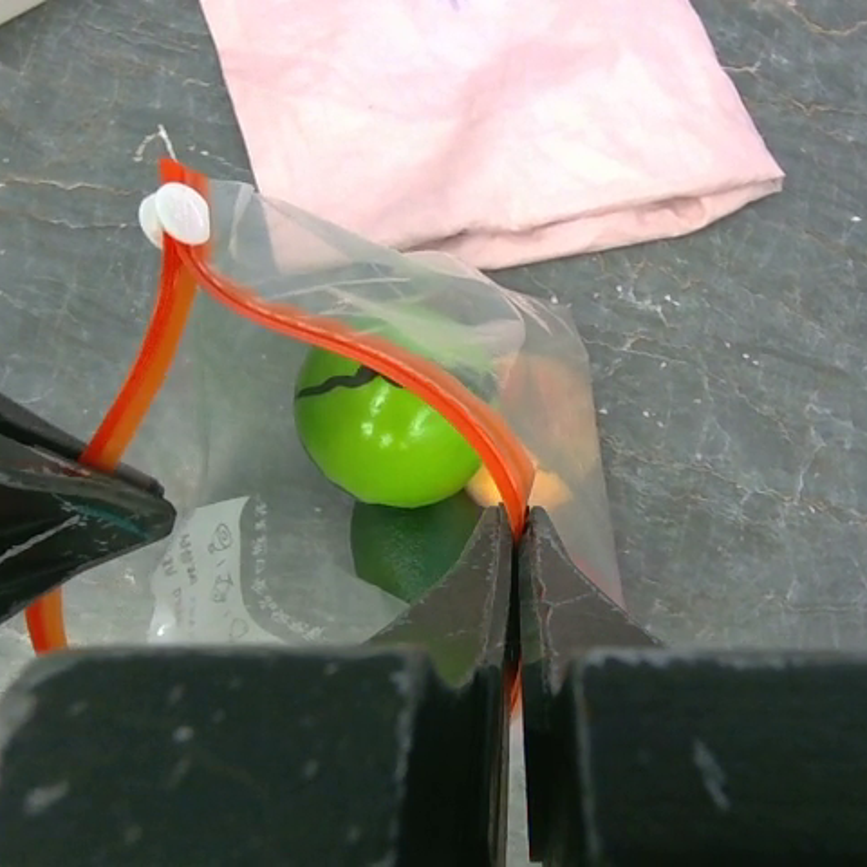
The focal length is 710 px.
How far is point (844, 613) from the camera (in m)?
0.42
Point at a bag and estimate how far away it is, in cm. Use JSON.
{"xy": [335, 396], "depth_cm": 26.1}
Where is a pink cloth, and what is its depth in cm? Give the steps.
Position in the image: (495, 134)
Edges: (244, 133), (757, 133)
Size in the image = 757 - 244 = 513 px
Physical size ~ 30.5 cm
Depth = focal length * physical size / size in the image = 710 * 30.5 / 513 = 42.2 cm
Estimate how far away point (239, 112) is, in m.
0.39
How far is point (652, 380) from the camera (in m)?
0.42
